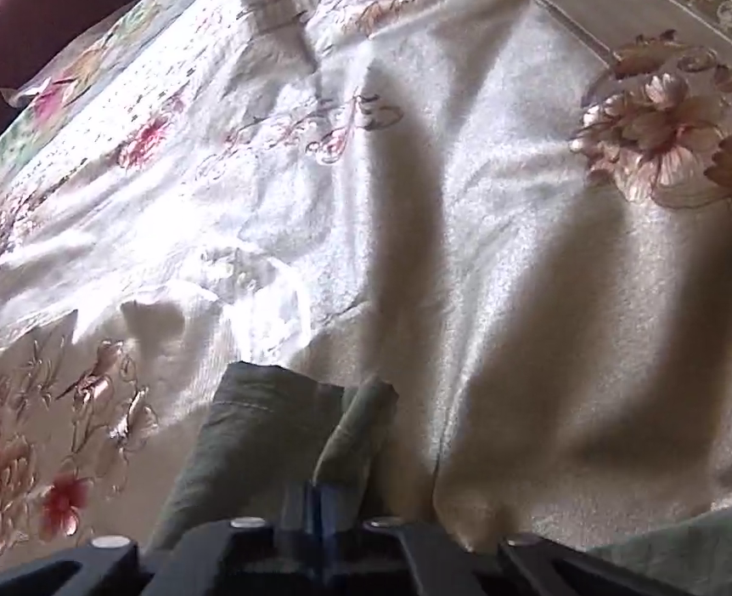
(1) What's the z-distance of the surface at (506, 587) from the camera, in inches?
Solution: 3 in
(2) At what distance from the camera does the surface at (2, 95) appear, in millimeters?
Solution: 1826 mm
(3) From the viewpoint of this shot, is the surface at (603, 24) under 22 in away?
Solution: yep
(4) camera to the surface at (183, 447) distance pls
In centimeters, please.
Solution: 24 cm
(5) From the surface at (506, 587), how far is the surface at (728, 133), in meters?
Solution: 0.16 m
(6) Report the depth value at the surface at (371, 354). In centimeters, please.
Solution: 21 cm
